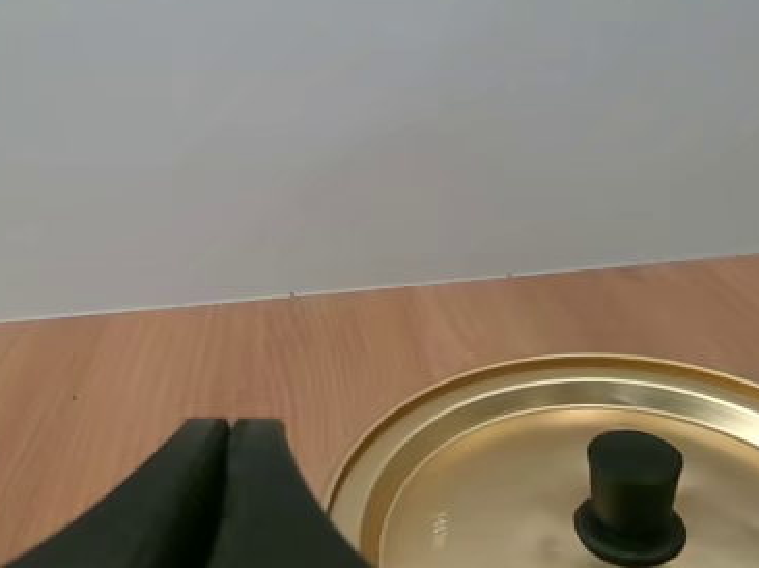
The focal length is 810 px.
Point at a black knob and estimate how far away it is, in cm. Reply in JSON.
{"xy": [629, 523], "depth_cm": 20.0}
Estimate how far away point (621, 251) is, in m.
0.51
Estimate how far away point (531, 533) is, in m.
0.22
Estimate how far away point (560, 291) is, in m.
0.49
